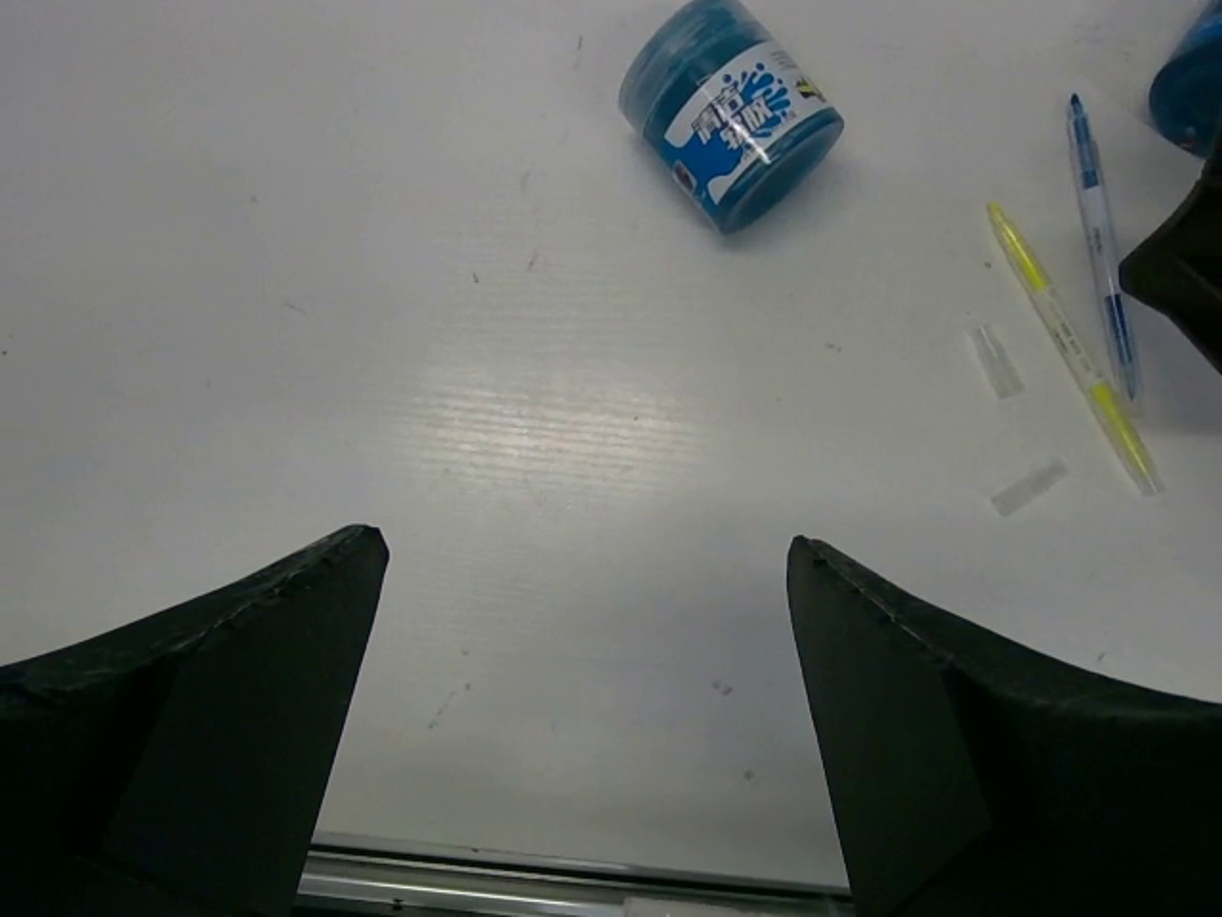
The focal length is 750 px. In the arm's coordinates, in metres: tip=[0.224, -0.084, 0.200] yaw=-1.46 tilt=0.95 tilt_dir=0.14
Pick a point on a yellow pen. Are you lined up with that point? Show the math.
Yellow pen: pixel (1121, 434)
Going straight down, the gripper lands at: (618, 531)
Gap right in the picture: about 0.220 m
Gap up in the picture: about 0.044 m
Picture right, in the arm's axes = (cos(yaw), sin(yaw)) = (cos(-1.46), sin(-1.46)) = (0.111, -0.994)
Picture up, in the arm's axes = (-sin(yaw), cos(yaw)) = (0.994, 0.111)
Move = gap right * picture right + gap up * picture up = 0.220 * (0.111, -0.994) + 0.044 * (0.994, 0.111) = (0.068, -0.214) m
New position = tip + move = (0.224, -0.084) + (0.068, -0.214) = (0.292, -0.298) m
Length of the move = sqrt(0.068^2 + (-0.214)^2) = 0.225 m
Lined up (within 0.02 m)? 0.225 >= 0.02, so no
